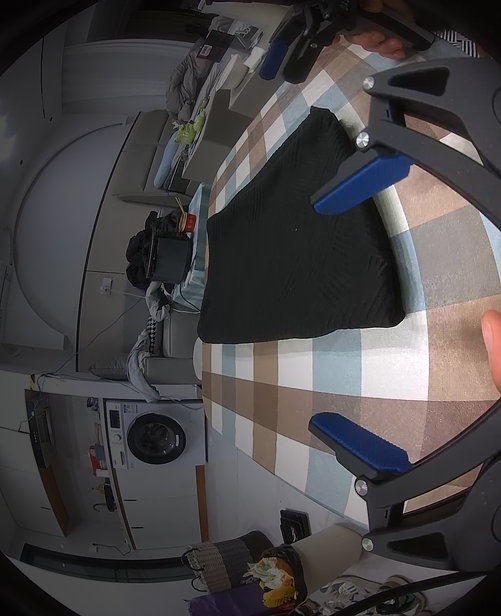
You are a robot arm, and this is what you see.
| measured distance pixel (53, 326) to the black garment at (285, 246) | 306.4 cm. |
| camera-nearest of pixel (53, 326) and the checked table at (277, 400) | The checked table at (277, 400). |
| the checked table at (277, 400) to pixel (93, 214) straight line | 348.7 cm. |
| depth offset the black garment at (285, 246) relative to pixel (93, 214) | -230.8 cm. |
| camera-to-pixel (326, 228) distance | 22.6 cm. |
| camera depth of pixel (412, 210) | 15.1 cm. |
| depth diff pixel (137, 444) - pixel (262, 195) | 141.1 cm. |
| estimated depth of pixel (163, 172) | 261.2 cm. |
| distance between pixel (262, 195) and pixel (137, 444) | 218.7 cm. |
